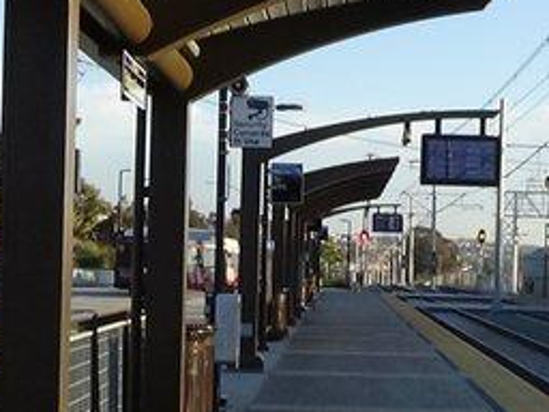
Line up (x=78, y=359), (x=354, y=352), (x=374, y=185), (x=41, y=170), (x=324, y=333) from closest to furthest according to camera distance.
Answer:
(x=41, y=170), (x=78, y=359), (x=354, y=352), (x=324, y=333), (x=374, y=185)

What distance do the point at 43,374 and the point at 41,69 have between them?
1335 millimetres

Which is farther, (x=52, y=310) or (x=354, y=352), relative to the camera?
(x=354, y=352)

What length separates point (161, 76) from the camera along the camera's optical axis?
9861 millimetres

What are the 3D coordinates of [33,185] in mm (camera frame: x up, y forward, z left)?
(89, 6000, 1057)

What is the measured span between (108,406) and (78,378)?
130cm

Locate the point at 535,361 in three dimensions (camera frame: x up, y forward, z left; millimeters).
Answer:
(-3023, 26344, -5068)

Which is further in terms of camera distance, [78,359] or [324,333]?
[324,333]

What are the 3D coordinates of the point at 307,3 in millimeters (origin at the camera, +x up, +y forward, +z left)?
(1580, 10677, -260)

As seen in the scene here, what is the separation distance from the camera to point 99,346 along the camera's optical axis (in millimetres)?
10098

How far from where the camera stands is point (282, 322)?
2944 cm

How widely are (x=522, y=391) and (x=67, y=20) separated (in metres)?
12.9

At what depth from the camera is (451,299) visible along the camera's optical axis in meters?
71.5

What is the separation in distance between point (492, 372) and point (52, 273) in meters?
15.8

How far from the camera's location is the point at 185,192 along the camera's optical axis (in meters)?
10.4

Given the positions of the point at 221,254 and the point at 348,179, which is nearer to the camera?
the point at 221,254

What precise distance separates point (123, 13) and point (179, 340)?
3.46 m

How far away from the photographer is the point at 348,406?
15.5 meters

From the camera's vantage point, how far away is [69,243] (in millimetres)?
6123

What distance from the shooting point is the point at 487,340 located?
33.4 meters

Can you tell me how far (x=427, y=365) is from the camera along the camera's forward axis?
2206cm

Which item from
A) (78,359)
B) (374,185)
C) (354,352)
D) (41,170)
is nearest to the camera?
(41,170)

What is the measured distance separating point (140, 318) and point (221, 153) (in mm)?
5739
